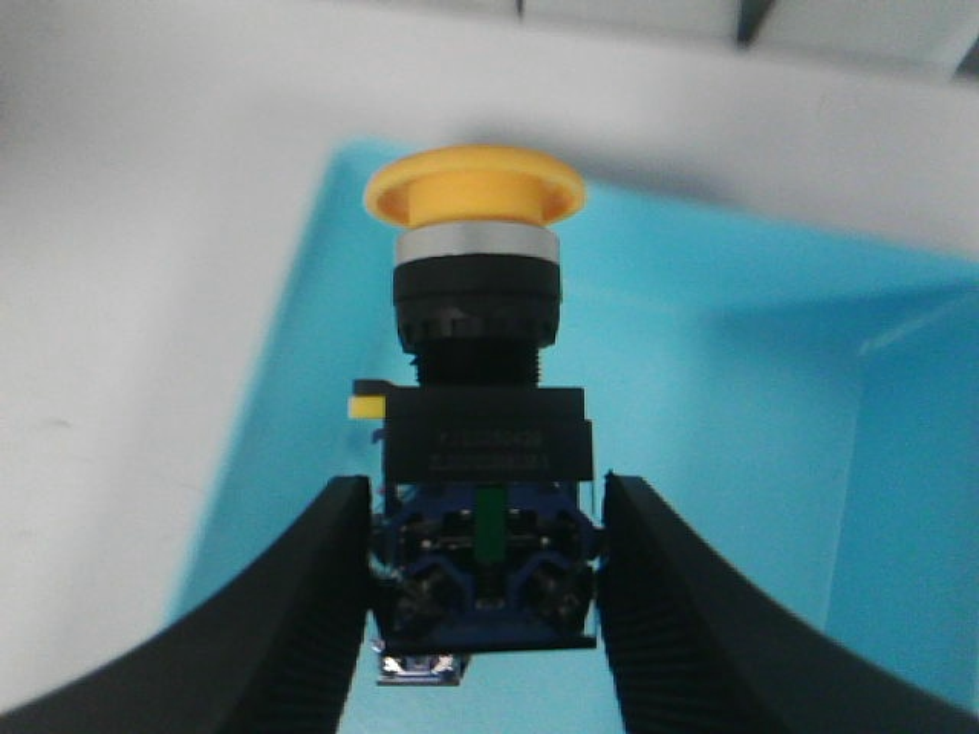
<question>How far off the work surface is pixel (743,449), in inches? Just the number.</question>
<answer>0.6</answer>
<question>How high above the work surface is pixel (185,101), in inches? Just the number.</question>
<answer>0.0</answer>
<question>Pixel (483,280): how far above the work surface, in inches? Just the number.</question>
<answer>9.9</answer>
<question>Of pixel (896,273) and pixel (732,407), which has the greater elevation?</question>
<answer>pixel (896,273)</answer>
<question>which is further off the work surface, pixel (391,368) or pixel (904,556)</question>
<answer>pixel (904,556)</answer>
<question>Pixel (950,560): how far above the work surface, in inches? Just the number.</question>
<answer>3.9</answer>
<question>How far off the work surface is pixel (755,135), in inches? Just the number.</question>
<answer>0.0</answer>
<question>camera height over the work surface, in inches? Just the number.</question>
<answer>14.3</answer>
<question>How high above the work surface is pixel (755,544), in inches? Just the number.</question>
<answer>0.7</answer>
